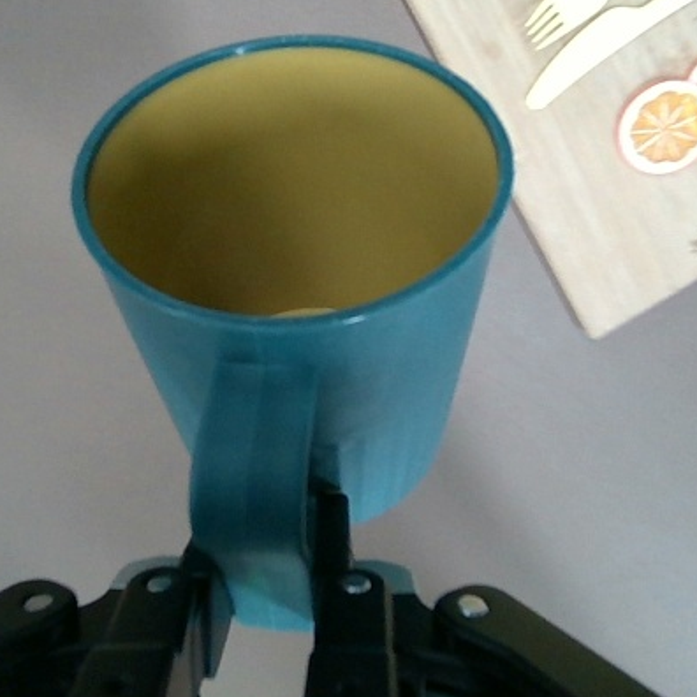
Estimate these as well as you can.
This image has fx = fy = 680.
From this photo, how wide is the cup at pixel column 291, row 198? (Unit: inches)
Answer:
2.8 inches
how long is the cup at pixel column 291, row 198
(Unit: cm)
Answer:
11.5 centimetres
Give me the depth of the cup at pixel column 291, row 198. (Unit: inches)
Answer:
7.0 inches
